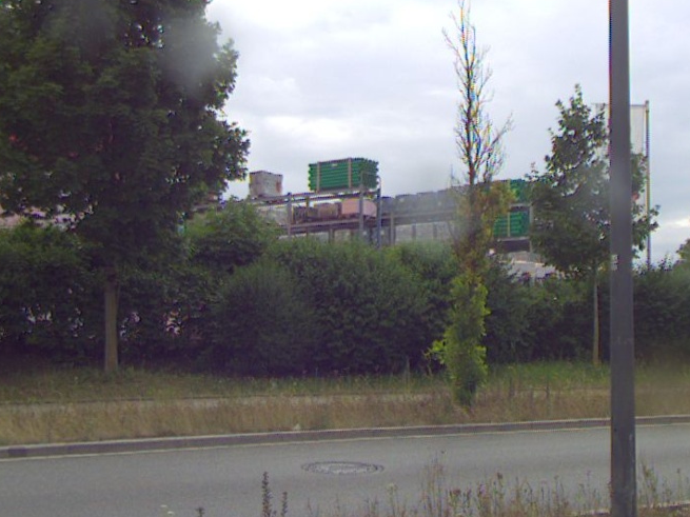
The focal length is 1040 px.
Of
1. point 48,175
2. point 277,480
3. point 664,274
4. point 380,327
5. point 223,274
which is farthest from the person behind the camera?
point 664,274

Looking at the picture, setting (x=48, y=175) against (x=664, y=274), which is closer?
(x=48, y=175)

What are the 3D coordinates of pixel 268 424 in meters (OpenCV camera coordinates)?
(-0.86, 1.78, 11.45)

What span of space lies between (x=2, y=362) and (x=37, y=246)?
273cm

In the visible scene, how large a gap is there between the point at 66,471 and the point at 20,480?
1.65 feet

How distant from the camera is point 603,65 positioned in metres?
6.26

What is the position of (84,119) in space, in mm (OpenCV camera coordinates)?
(-4518, -2309, 17985)

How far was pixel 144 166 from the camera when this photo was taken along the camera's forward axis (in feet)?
58.5

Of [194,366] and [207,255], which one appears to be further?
[207,255]

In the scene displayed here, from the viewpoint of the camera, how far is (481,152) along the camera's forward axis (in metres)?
15.1

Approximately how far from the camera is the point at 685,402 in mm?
14982

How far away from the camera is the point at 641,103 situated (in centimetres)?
3042

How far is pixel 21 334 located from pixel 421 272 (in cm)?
886

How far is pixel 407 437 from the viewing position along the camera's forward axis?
448 inches

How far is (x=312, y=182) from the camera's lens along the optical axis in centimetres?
3589

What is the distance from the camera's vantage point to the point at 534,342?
90.7ft

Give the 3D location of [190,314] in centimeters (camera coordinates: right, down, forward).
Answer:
(-334, 116, 2218)

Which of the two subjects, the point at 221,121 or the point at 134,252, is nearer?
the point at 221,121

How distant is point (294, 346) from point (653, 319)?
10398 mm

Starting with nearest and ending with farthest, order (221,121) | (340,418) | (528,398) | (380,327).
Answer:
1. (340,418)
2. (528,398)
3. (221,121)
4. (380,327)

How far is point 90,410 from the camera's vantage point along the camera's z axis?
11003 millimetres

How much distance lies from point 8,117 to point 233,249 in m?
6.79

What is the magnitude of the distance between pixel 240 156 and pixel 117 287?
3.78m
